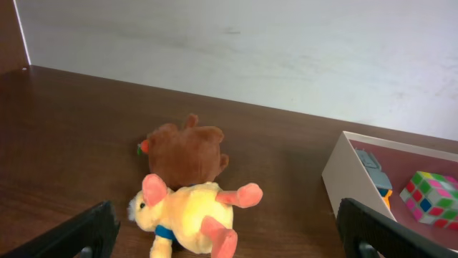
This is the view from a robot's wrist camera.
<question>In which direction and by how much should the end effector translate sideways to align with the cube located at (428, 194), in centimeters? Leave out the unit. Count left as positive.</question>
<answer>-29.2</answer>
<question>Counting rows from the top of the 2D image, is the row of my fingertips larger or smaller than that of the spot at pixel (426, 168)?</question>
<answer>larger</answer>
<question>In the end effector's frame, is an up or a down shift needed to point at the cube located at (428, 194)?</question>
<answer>down</answer>
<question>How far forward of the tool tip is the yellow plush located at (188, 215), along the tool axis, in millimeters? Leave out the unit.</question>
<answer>90</answer>
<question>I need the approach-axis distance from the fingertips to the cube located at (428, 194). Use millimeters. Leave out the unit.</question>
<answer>191</answer>
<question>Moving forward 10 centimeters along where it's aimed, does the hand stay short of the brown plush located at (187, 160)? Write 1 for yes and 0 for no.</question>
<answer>1</answer>
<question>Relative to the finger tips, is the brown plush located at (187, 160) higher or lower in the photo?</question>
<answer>higher</answer>
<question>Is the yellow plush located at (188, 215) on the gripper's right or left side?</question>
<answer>left</answer>
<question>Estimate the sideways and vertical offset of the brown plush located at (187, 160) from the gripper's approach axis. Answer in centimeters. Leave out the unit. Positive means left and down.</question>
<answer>(+5.2, +8.9)</answer>
